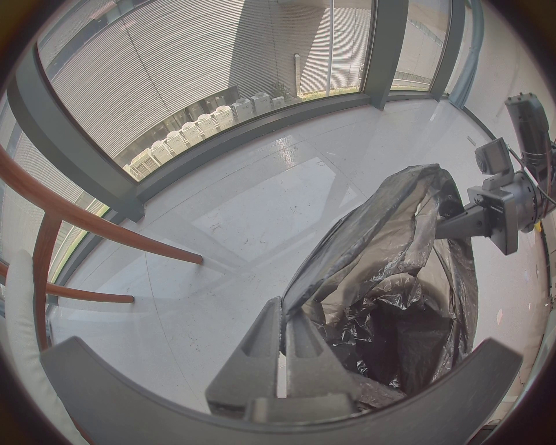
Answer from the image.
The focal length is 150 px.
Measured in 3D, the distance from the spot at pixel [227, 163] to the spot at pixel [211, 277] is 44.7 centimetres.
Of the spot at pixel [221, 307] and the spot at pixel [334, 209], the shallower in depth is the spot at pixel [221, 307].
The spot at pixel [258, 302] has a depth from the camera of 36.8 centimetres.
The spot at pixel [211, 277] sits 40.3 centimetres from the camera.
